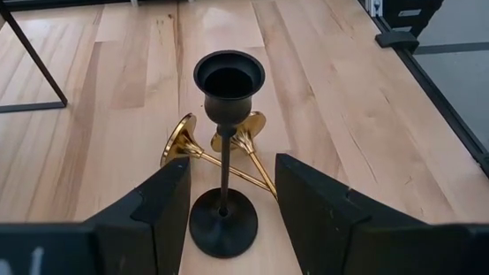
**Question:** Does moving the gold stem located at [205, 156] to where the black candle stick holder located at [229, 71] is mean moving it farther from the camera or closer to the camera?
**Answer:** closer

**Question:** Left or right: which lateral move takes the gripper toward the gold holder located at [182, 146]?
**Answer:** left

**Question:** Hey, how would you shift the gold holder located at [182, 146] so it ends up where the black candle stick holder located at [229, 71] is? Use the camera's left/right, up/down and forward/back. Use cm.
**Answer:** right by 3.6, up by 5.0, back by 15.5

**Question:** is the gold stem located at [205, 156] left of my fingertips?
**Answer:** yep

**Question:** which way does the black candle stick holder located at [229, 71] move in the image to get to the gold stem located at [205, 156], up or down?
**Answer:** down

